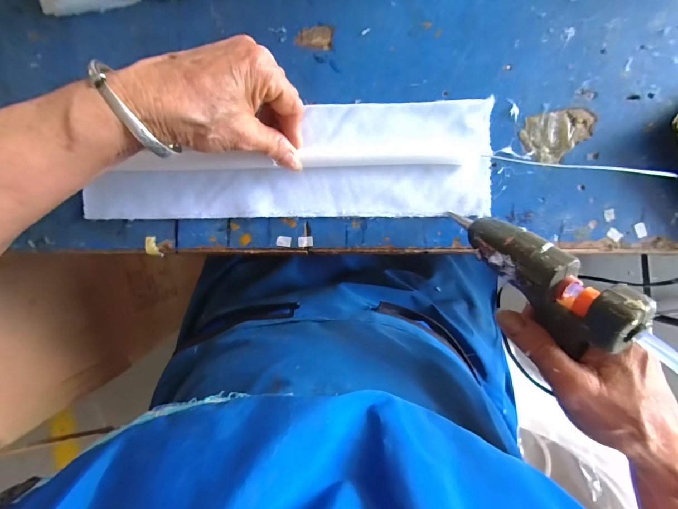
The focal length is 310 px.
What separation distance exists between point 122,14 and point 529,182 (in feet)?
1.190

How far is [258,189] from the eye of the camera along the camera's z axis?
264 millimetres

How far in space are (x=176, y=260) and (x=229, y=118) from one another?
63.5 cm

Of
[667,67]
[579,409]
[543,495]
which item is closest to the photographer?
[543,495]

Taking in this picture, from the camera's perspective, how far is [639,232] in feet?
0.861

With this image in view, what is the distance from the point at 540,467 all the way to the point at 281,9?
127.0cm

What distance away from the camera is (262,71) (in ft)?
0.618

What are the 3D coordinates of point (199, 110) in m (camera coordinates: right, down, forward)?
(-0.078, -0.081, 0.176)

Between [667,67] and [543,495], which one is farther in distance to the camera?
[667,67]

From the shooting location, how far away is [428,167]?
0.258 m

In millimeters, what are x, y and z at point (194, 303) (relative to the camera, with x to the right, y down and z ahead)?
(-182, 62, 395)

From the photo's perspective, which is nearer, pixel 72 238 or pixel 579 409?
pixel 579 409

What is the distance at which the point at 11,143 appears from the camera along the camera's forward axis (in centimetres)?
14.7

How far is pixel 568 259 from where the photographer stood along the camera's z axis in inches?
7.02

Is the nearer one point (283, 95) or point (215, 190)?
point (283, 95)

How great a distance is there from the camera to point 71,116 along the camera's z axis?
155 mm

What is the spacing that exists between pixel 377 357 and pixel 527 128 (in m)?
0.221

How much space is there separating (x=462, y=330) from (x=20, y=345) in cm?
52.1

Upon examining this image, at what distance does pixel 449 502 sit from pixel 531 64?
308 mm

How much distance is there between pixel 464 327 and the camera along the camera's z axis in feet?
1.128

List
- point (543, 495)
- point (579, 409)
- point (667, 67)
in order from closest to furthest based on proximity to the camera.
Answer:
point (543, 495) → point (579, 409) → point (667, 67)

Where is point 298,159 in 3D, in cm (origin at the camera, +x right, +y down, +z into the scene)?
(-3.2, -7.5, 24.8)

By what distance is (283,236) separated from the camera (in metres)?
0.270
